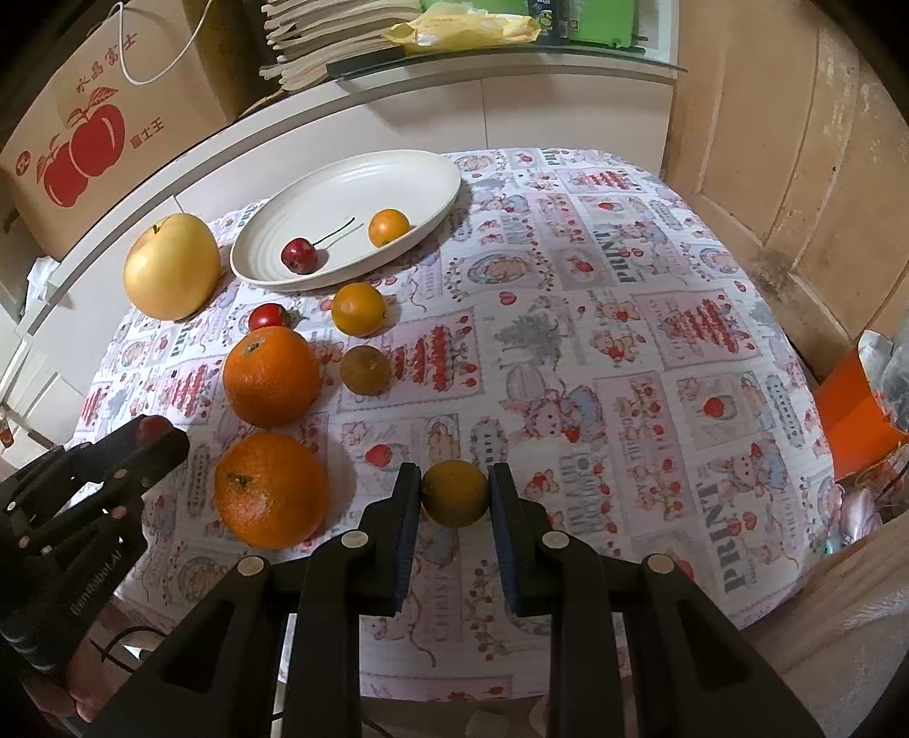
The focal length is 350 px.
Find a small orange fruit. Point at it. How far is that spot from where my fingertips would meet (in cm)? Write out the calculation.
Where the fingertips would meet: pixel (457, 479), depth ≈ 12.9 cm
Small orange fruit: pixel (358, 306), depth ≈ 17.4 cm
Forward = object depth − fingertip depth = 17.4 − 12.9 = 4.5 cm
Right of the fingertips ≈ -5.1 cm
Down from the fingertips ≈ -7.7 cm
Straight-line distance = √(forward² + right² + down²) = √(4.5² + (-5.1)² + (-7.7)²) = 10.3 cm
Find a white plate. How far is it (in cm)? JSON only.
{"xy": [415, 183], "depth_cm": 26.6}
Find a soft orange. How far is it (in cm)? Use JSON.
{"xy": [270, 480], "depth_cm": 11.5}
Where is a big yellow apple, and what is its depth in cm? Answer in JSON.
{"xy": [171, 270], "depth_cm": 18.7}
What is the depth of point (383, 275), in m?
0.22
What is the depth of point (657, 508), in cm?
12.1
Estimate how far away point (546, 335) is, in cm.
17.1
